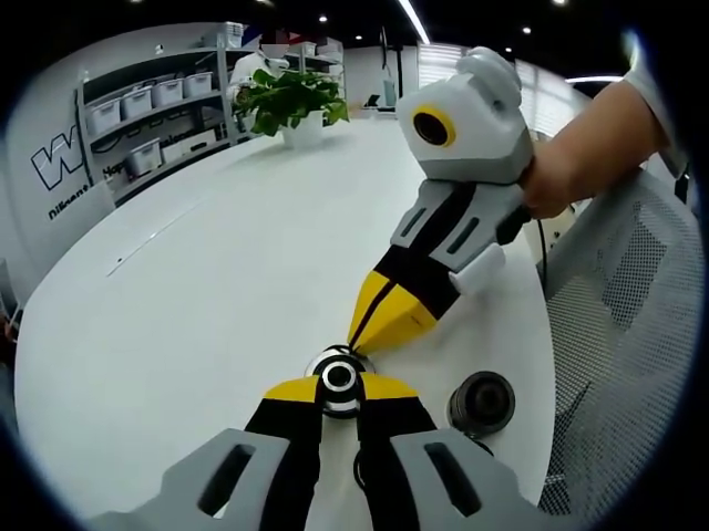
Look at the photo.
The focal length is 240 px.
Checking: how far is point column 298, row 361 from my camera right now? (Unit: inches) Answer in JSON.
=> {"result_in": 6.0}
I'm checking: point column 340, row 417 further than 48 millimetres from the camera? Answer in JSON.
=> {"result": true}
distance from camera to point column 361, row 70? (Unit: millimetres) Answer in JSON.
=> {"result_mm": 3444}
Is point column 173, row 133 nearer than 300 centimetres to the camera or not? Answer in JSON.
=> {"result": true}
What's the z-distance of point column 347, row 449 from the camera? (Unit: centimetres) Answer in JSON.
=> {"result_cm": 10.6}
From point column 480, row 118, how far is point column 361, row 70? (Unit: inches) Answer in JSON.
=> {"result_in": 204.2}
